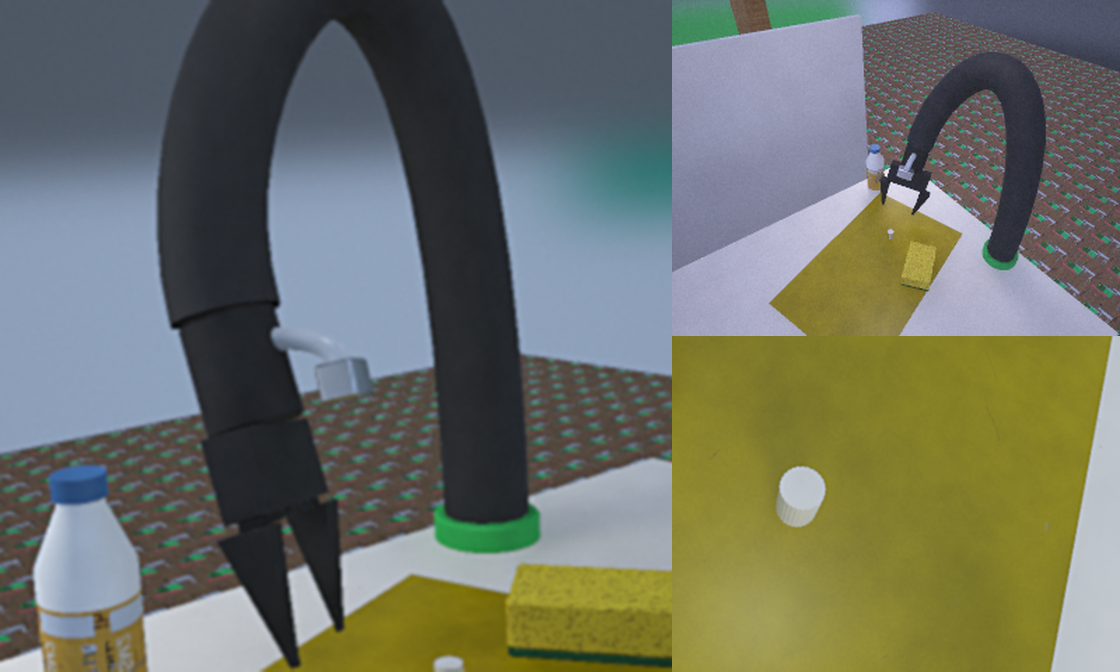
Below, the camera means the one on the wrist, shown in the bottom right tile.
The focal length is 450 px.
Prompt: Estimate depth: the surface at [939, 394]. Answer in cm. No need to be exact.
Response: About 22 cm.

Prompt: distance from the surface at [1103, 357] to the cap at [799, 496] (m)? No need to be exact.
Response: Straight line: 0.19 m.

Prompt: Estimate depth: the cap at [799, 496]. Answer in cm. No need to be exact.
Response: I'd estimate 16 cm.

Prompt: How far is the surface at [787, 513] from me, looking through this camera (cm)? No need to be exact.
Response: It's about 17 cm away.

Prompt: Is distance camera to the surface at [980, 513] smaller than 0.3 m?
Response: Yes.

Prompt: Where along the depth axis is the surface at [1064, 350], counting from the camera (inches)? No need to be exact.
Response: Looks like 10 in.

